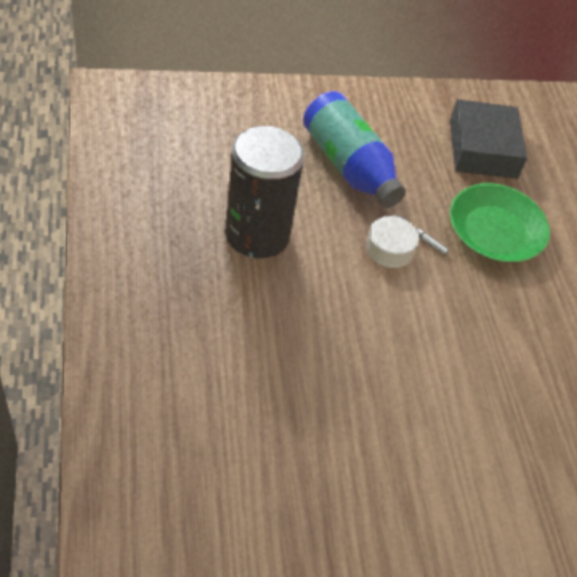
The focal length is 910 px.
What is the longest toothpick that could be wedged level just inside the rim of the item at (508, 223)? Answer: approximately 105 mm
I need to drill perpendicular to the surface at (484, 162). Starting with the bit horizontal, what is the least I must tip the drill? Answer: approximately 0 degrees
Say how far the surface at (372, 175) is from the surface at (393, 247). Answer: approximately 85 mm
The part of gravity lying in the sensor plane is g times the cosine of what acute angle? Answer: approximately 52 degrees
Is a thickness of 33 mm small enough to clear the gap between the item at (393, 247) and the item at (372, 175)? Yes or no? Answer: no
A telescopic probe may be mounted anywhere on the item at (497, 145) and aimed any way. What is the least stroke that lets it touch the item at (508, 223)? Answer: approximately 28 mm
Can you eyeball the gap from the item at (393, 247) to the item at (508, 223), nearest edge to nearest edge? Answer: approximately 44 mm
